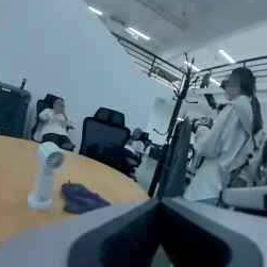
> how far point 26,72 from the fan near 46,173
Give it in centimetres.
287.1
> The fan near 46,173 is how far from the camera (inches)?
15.0
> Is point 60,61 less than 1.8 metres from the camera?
No.
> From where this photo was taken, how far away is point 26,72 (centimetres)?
243.4
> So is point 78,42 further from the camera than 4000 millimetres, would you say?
No.
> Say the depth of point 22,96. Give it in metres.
2.013
